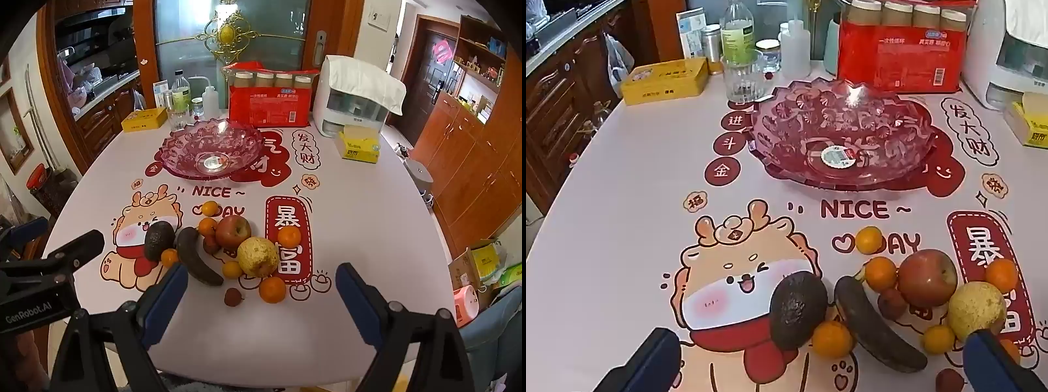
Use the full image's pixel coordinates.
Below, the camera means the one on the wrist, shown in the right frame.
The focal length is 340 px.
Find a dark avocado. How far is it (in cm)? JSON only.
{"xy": [797, 312], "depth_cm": 31.6}
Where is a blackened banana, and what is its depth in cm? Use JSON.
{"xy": [875, 328], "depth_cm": 31.1}
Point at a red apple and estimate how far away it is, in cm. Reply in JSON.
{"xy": [927, 276], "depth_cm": 34.1}
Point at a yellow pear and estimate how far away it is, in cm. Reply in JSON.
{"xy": [976, 310], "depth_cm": 30.0}
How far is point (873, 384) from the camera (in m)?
0.319
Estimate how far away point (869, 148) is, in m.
0.531
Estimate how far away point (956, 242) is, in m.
0.429
